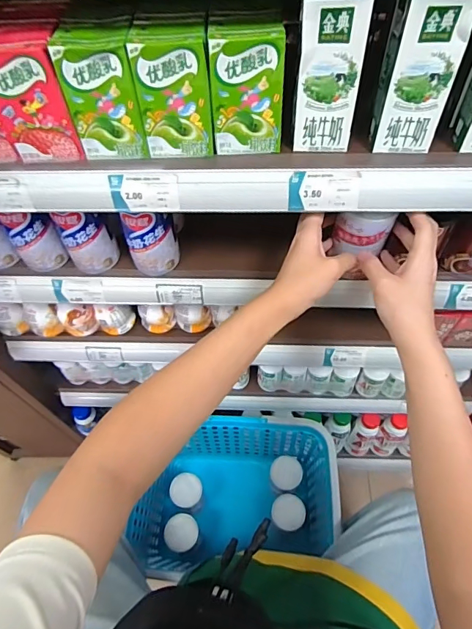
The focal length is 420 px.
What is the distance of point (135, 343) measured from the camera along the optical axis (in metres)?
0.728

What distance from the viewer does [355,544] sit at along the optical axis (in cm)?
66.3

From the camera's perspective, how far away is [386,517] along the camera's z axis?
26.59 inches

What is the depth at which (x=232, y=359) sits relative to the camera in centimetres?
40.5

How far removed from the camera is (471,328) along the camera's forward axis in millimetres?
645

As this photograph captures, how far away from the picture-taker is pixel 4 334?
70.2cm

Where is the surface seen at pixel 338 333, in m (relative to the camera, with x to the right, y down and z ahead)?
(0.162, 0.030, 0.663)

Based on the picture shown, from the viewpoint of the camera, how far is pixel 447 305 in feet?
1.848

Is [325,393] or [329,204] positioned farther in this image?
[325,393]

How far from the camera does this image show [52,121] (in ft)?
1.313

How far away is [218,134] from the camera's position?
41.2 centimetres

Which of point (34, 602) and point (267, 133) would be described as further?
point (267, 133)

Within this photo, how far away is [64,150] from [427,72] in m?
0.346

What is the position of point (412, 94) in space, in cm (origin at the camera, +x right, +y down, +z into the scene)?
(15.8, -19.7, 37.5)

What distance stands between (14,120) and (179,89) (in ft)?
0.529

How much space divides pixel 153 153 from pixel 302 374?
537 mm

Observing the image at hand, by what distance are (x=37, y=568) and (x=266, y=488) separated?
0.760 meters

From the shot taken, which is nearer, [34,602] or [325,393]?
[34,602]

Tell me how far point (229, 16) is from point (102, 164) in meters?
0.184

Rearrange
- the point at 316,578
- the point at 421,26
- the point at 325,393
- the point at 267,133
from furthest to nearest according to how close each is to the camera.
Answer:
the point at 325,393
the point at 316,578
the point at 267,133
the point at 421,26

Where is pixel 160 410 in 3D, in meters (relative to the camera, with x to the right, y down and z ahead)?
(-0.066, 0.084, 0.367)

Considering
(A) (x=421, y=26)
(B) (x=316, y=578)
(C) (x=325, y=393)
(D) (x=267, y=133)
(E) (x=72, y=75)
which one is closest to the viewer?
(A) (x=421, y=26)

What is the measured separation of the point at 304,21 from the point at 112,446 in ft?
1.244
